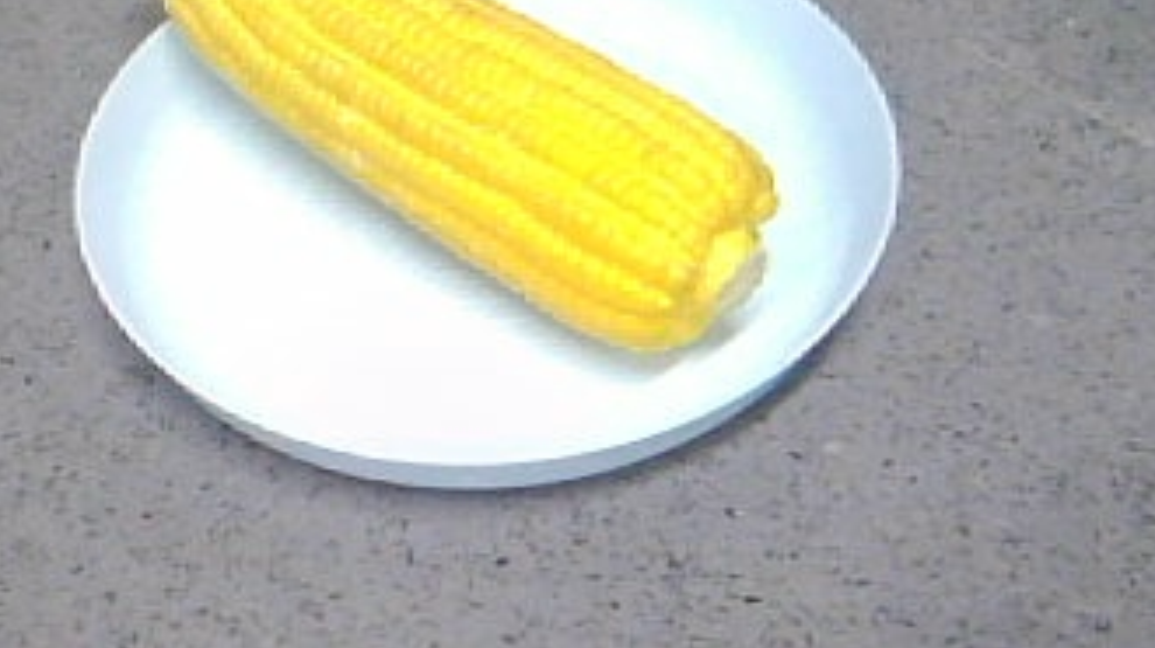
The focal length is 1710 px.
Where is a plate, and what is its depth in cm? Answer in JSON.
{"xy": [309, 316], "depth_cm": 38.3}
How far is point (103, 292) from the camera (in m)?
0.37
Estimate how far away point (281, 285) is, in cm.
39.0
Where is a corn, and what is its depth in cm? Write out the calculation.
Position in the image: (561, 169)
Endpoints: (380, 197), (493, 0)
Size in the image = sqrt((493 - 380)^2 + (197 - 0)^2) = 227 px
Physical size: about 4.8 cm
Depth = focal length * physical size / size in the image = 1710 * 4.8 / 227 = 36.2 cm
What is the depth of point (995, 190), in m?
0.39
